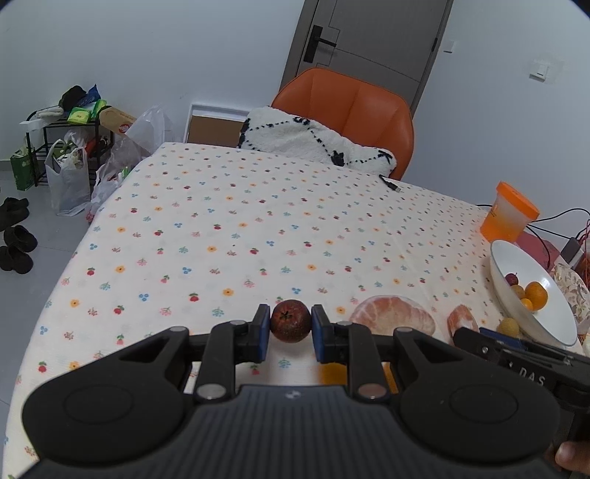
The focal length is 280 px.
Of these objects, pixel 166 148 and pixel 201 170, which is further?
pixel 166 148

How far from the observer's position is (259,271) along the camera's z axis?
0.725 feet

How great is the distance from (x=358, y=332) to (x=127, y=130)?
1496mm

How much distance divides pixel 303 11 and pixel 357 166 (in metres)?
1.069

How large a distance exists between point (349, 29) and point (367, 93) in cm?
77.8

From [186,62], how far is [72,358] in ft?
5.127

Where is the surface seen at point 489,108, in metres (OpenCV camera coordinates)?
(0.929, -0.655, 0.927)

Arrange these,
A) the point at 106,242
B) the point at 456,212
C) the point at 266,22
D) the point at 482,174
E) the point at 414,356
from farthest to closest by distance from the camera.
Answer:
the point at 266,22
the point at 482,174
the point at 456,212
the point at 106,242
the point at 414,356

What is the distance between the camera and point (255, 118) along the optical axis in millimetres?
733

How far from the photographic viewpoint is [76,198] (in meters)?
1.124

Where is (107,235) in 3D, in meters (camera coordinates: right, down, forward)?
(-0.161, -0.009, 0.200)

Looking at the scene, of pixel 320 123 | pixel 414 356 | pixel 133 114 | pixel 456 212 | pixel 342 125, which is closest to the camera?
pixel 414 356

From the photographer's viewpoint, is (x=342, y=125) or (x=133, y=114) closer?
(x=342, y=125)

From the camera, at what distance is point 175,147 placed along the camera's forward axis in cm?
36.5

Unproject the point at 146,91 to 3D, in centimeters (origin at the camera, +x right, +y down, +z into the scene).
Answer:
(-83.2, -88.4, 121.6)

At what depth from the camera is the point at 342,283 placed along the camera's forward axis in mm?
234

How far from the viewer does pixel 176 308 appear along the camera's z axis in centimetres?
17.2

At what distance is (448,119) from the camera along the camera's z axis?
1213 mm

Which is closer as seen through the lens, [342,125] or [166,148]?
[166,148]

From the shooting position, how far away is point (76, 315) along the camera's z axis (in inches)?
5.49

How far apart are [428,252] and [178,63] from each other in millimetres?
1536

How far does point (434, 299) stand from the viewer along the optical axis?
24.8 cm

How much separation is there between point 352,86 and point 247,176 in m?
0.684
